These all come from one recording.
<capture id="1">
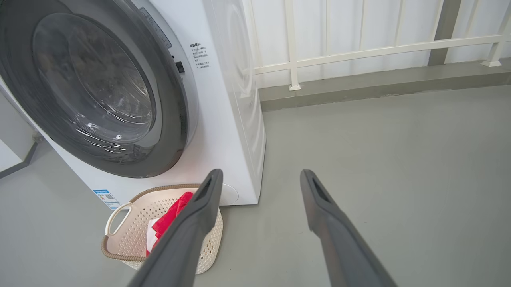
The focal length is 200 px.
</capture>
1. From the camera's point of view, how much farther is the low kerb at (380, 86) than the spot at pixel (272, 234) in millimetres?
563 mm
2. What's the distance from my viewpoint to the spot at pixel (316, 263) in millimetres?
519 mm
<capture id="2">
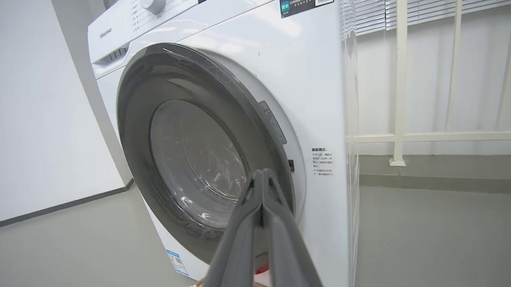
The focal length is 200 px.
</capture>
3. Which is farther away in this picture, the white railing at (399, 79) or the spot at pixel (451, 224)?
the white railing at (399, 79)
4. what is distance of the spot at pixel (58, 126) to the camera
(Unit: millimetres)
1593 mm
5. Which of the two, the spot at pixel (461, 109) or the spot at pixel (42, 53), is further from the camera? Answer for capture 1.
the spot at pixel (461, 109)
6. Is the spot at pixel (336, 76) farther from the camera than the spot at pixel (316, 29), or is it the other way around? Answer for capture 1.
the spot at pixel (336, 76)
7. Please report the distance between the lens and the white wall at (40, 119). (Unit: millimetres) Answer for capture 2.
1471 mm
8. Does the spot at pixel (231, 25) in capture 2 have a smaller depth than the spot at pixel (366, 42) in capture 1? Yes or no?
yes
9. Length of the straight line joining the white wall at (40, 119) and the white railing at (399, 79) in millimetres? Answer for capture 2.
2504 mm
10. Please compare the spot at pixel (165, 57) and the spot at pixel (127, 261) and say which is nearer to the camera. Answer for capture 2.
the spot at pixel (165, 57)
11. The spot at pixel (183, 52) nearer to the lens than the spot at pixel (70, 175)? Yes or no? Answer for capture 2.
yes
